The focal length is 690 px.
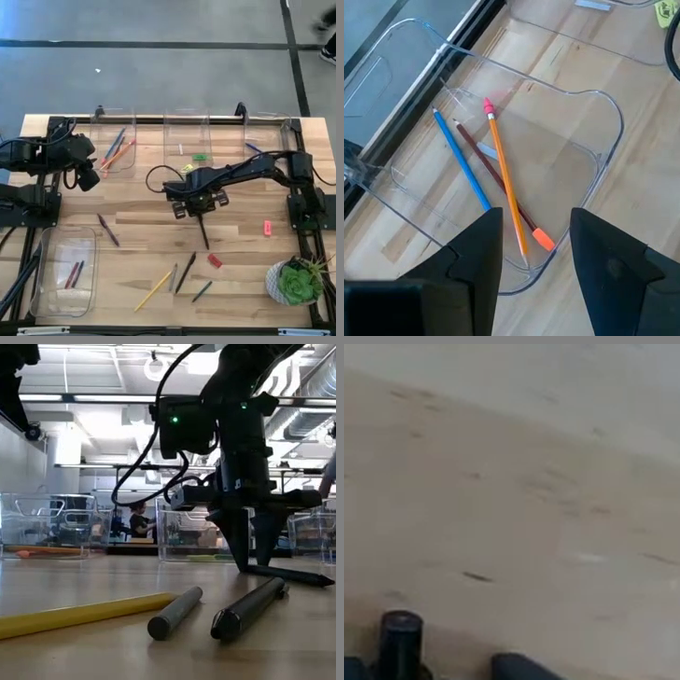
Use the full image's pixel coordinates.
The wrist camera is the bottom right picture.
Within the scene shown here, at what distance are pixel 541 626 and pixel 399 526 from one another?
1.03 inches

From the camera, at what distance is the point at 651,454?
9.6 cm

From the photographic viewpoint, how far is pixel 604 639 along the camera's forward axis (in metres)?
0.104

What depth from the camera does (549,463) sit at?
92mm

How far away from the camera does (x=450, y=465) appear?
89 mm

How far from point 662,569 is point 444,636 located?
3.2cm

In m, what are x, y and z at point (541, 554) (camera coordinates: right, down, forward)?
(0.004, 0.006, 0.096)

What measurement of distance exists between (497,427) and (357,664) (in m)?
0.039

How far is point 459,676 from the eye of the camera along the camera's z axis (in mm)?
100

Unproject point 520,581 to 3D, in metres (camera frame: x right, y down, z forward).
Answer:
(0.001, 0.010, 0.097)

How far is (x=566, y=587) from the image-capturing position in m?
0.099

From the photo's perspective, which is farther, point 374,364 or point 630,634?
point 630,634

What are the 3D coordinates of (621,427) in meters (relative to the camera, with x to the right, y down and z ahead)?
(0.013, -0.011, 0.093)

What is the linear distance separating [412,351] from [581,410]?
0.023 m

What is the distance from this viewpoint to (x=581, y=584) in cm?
10.0

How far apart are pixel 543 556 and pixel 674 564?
0.063 feet

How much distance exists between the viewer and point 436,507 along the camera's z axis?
0.090 metres

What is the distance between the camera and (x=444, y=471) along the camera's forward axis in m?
0.089

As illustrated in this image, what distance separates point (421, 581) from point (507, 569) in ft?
0.040
